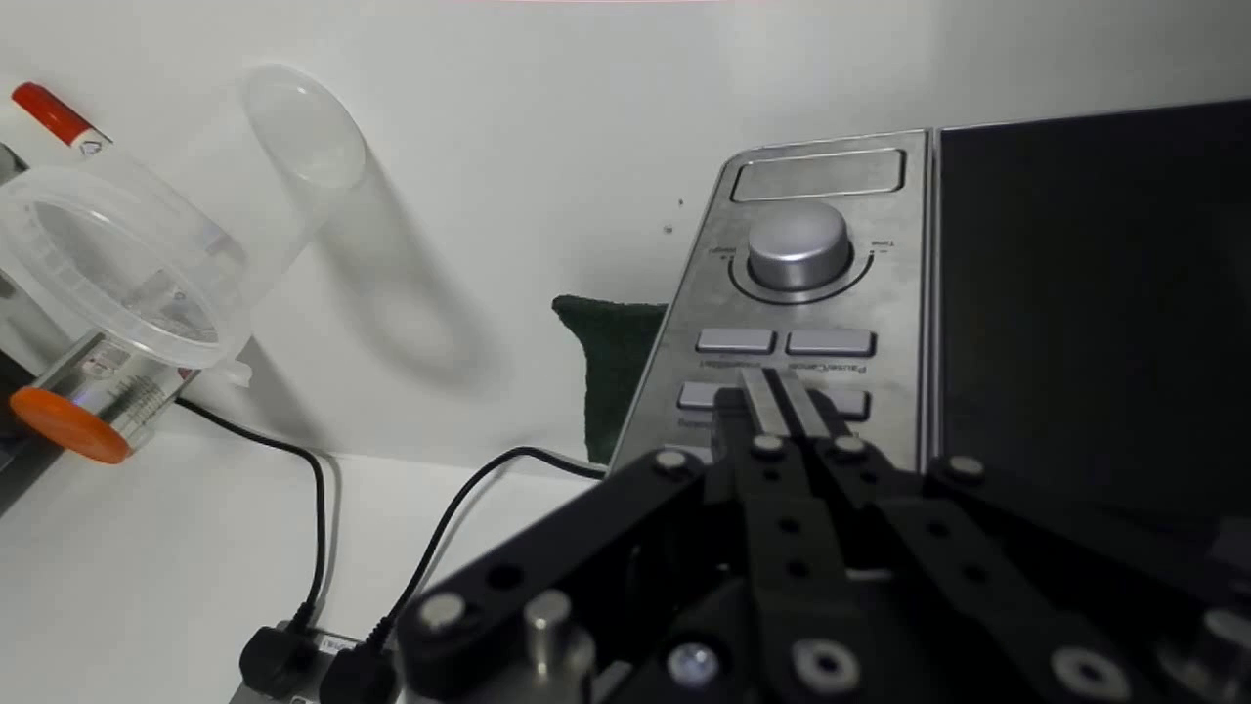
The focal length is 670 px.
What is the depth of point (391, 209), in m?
0.392
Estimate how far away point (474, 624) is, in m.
0.084
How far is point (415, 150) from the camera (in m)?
0.354
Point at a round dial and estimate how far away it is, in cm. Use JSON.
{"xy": [798, 240], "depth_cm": 20.6}
